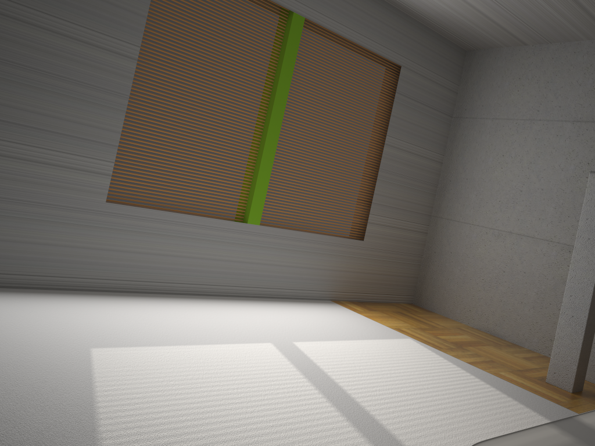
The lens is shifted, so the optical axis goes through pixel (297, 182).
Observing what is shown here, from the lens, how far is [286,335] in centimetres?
374

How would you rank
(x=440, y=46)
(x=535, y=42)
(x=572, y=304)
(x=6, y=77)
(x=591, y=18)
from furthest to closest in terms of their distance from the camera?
(x=440, y=46)
(x=535, y=42)
(x=591, y=18)
(x=572, y=304)
(x=6, y=77)

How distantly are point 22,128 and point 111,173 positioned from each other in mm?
656

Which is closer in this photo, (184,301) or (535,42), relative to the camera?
(184,301)

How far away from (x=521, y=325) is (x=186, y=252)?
11.2 ft

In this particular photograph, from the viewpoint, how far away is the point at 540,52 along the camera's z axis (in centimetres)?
552

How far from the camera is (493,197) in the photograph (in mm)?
5639

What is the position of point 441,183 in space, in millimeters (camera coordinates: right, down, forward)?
(1737, 16, 6178)

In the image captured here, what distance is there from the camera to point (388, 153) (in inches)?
220

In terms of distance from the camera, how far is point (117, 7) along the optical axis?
3.64 m

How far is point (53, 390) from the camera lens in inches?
86.1

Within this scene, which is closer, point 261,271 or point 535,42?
point 261,271

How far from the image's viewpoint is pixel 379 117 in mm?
5769

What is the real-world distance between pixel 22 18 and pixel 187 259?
2.11 meters

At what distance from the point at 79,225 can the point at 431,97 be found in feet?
13.3

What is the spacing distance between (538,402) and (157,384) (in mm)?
2555

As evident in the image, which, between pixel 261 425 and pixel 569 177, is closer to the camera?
pixel 261 425

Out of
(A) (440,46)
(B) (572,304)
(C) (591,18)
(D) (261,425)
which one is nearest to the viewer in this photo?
(D) (261,425)

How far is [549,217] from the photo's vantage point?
16.9 ft

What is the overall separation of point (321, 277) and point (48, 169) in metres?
2.79

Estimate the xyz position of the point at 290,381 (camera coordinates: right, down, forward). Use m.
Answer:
(-0.04, 1.12, 2.88)

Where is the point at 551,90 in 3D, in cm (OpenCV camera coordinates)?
(265, -96, 536)

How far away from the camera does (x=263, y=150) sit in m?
4.57
